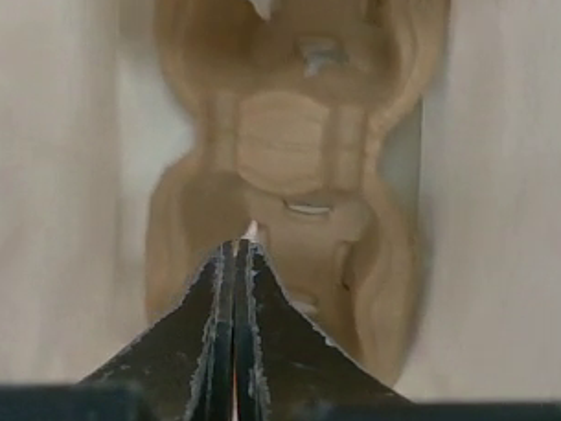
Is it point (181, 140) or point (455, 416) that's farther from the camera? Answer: It's point (181, 140).
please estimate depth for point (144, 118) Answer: It's roughly 23.0 cm from the lens.
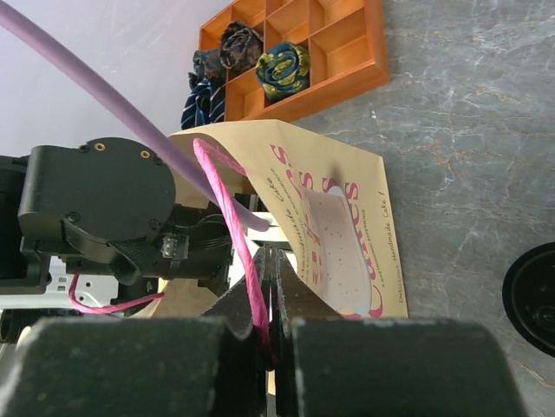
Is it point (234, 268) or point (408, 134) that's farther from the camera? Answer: It's point (408, 134).
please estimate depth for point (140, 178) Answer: It's roughly 17.4 cm from the lens.
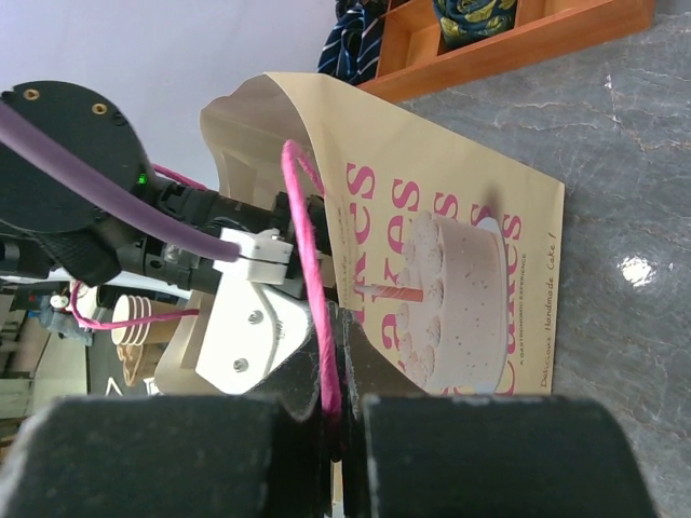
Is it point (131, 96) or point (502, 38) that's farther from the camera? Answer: It's point (131, 96).
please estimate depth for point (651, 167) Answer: It's roughly 31.3 cm from the lens.
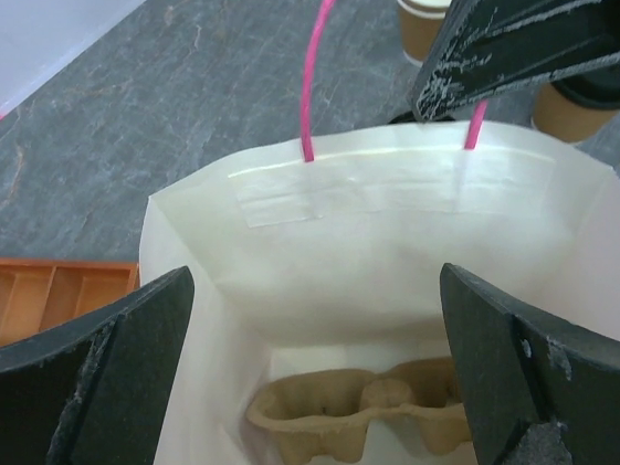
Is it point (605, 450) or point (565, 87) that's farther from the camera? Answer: It's point (565, 87).
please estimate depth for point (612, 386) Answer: It's roughly 6.2 cm from the lens.
